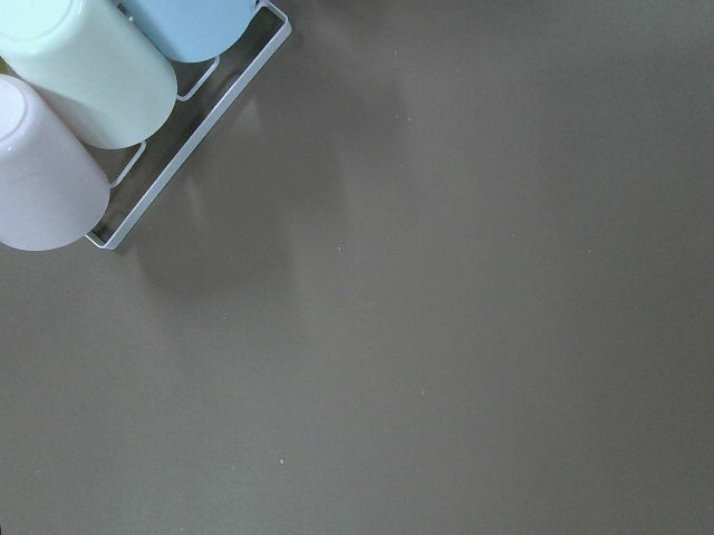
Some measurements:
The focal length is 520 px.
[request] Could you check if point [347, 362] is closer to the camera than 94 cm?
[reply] yes
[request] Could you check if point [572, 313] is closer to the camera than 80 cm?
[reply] yes
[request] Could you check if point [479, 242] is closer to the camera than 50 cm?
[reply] yes
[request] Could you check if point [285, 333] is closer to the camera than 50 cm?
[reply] yes
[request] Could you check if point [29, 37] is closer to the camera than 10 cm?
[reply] no
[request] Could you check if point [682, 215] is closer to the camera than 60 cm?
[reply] yes
